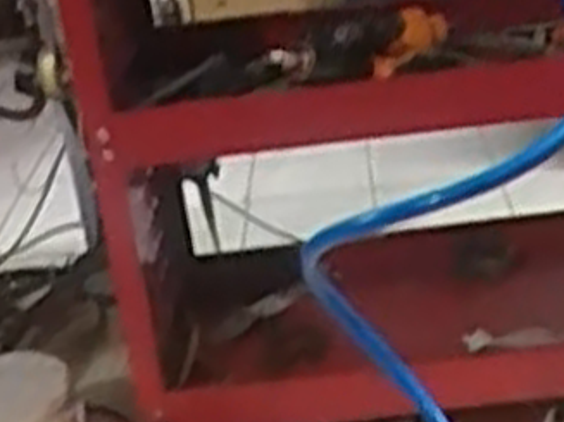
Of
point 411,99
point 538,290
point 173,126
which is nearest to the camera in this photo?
point 411,99

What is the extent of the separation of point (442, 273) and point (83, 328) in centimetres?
44.0

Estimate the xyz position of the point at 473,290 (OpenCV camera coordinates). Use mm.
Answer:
(217, 90, 1490)

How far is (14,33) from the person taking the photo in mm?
2671

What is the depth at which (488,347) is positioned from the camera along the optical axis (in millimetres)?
1345

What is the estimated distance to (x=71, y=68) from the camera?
1179mm

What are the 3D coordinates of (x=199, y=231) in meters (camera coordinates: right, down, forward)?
(-0.098, 0.024, 1.580)

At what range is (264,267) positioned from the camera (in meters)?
1.502

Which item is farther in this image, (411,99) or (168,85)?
(168,85)

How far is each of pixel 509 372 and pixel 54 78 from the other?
0.517 meters

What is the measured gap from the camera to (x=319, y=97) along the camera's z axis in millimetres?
1181

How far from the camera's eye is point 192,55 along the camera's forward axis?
1.400 meters

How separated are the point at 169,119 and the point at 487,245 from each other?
0.430m

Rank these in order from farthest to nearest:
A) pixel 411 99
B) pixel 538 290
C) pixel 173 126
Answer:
pixel 538 290 → pixel 173 126 → pixel 411 99

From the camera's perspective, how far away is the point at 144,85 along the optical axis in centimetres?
140.6

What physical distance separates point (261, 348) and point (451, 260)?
238mm

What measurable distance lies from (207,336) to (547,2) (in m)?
0.529

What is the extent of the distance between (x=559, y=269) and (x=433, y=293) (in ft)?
0.480

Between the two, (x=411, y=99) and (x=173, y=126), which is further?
(x=173, y=126)

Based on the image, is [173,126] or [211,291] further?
[211,291]

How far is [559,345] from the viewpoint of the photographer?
1.254 metres

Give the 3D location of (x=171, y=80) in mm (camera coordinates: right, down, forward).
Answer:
(-115, -138, 1392)

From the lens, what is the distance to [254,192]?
6.875 feet
